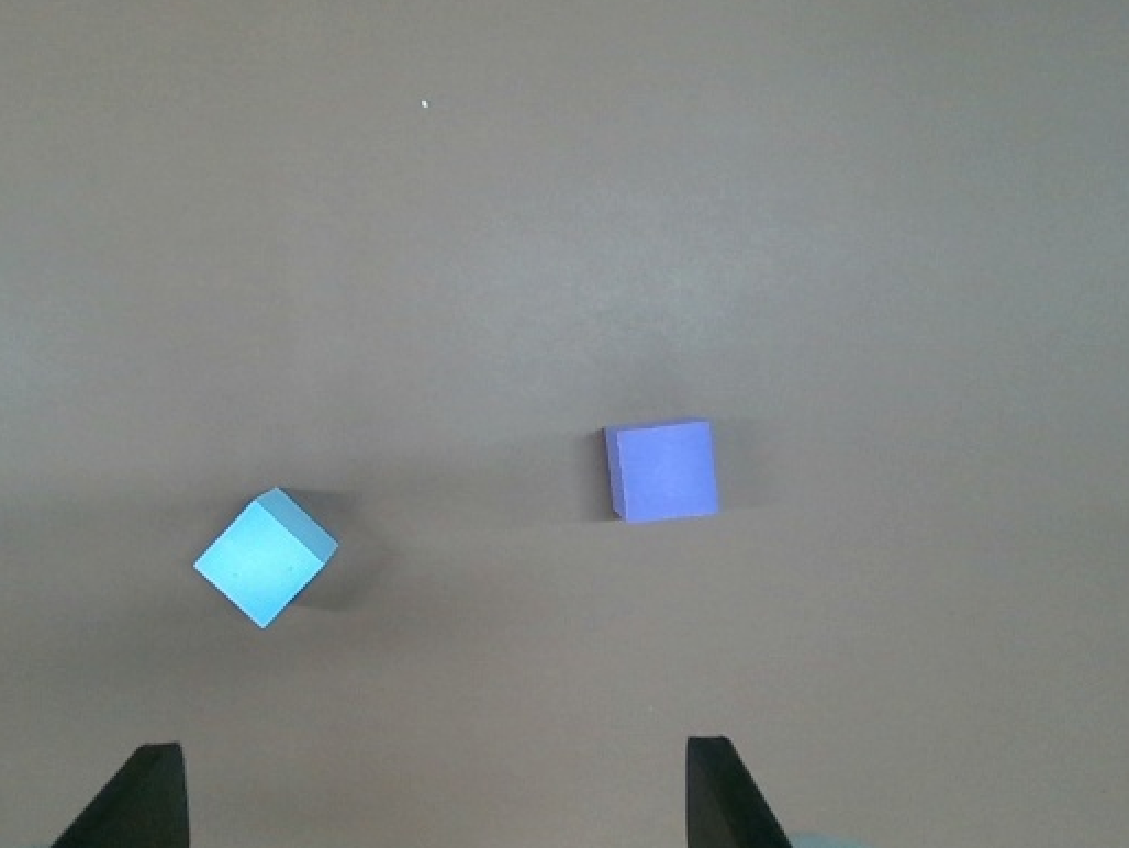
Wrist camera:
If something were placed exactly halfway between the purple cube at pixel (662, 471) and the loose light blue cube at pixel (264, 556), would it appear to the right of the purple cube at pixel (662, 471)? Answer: no
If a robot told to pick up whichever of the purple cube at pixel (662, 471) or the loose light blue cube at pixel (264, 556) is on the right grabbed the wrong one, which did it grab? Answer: the loose light blue cube
